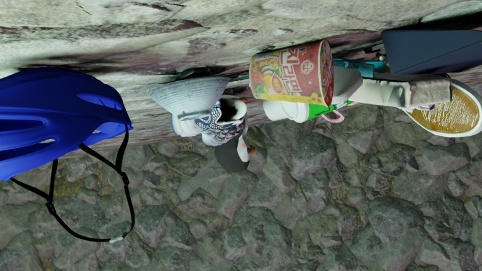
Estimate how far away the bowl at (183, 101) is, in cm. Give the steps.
Opposite edges: (148, 93), (229, 81)
Actual size parallel to the image plane ≈ 13.5 cm
Size in pixels = √((229 − 148)² + (93 − 81)²) = 82 px
Focal length ≈ 580 px
Distance = focal length × actual size ÷ size in pixels = 580 × 13.5 ÷ 82 = 95.5 cm
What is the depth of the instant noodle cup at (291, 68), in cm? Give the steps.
Opposite edges: (248, 73), (333, 73)
Actual size parallel to the image plane ≈ 12.6 cm
Size in pixels = 333 − 248 = 85 px
Distance = focal length × actual size ÷ size in pixels = 580 × 12.6 ÷ 85 = 86.0 cm
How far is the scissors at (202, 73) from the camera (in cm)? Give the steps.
Opposite edges: (175, 75), (249, 74)
Actual size parallel to the image plane ≈ 12.6 cm
Size in pixels = √((249 − 175)² + (75 − 74)²) = 74 px
Distance = focal length × actual size ÷ size in pixels = 580 × 12.6 ÷ 74 = 98.8 cm
